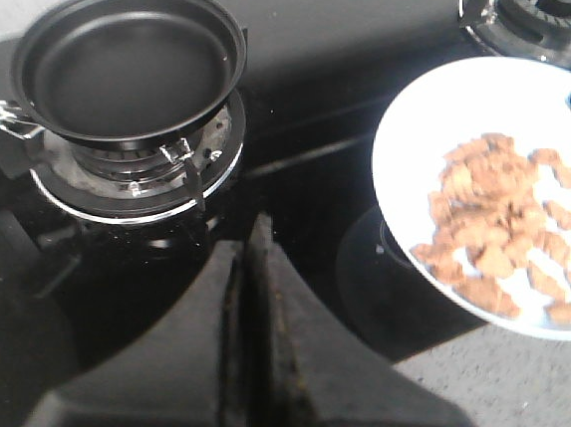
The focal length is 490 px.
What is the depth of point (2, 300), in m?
0.335
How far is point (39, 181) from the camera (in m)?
0.382
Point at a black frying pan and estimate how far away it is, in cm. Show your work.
Location: (127, 68)
Edges: (13, 77), (245, 56)
Span in the image = sqrt((245 - 13)^2 + (77 - 56)^2) = 233 px
Actual span ≈ 16.4 cm
Depth = focal length * actual span / span in the image = 490 * 16.4 / 233 = 34.5 cm
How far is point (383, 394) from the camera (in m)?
0.060
